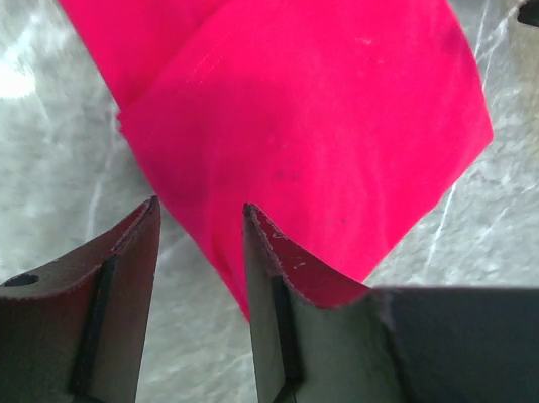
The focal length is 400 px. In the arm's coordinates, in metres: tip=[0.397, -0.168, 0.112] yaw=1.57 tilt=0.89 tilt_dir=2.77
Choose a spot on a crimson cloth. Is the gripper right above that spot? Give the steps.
Crimson cloth: at (286, 62)
Where the gripper would land: (151, 187)
Gap right in the image ~ 0.088 m
Gap up in the image ~ 0.076 m
Image right, in the arm's axes = (cos(yaw), sin(yaw)) = (cos(1.57), sin(1.57)) = (0.001, 1.000)
Image up, in the arm's axes = (-sin(yaw), cos(yaw)) = (-1.000, 0.001)
Move = gap right * image right + gap up * image up = 0.088 * (0.001, 1.000) + 0.076 * (-1.000, 0.001) = (-0.076, 0.088) m
New position = tip + move = (0.397, -0.168) + (-0.076, 0.088) = (0.321, -0.080) m
Distance to move = sqrt((-0.076)**2 + 0.088**2) = 0.116 m
Lined up (within 0.02 m)? 0.116 >= 0.02, so no
